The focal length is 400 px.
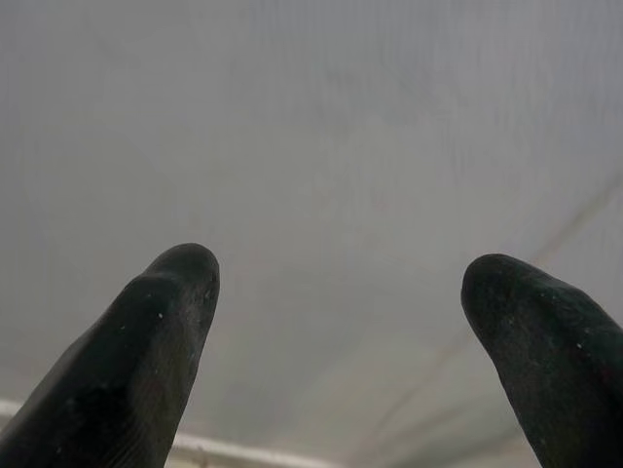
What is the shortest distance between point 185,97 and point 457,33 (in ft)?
0.45

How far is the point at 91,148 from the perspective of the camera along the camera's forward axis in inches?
9.48

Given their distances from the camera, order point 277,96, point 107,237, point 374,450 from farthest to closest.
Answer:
point 374,450
point 107,237
point 277,96

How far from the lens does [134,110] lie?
21.8 cm

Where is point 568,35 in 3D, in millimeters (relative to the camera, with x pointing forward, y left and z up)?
(168, -112, 85)

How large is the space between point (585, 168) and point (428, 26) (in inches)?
4.69

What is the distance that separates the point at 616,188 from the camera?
218 mm

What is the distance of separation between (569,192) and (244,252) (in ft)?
0.70

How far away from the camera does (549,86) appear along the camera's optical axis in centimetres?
18.4

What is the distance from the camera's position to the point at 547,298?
0.239ft

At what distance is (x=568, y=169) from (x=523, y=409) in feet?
0.59

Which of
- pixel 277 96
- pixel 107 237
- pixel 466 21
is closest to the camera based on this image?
pixel 466 21

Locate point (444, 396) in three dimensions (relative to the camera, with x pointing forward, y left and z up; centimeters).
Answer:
(42.7, -14.7, -18.0)

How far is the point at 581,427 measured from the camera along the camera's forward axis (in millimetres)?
62

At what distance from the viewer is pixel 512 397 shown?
83 mm

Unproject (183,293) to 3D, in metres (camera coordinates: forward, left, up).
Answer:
(0.077, 0.025, -0.012)

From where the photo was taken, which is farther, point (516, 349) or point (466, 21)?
point (466, 21)

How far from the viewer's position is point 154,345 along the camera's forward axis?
0.06m

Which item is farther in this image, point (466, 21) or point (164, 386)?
point (466, 21)

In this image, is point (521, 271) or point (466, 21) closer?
point (521, 271)

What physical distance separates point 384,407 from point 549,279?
44.3 cm

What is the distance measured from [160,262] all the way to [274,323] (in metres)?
0.28

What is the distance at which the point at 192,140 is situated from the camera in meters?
0.23
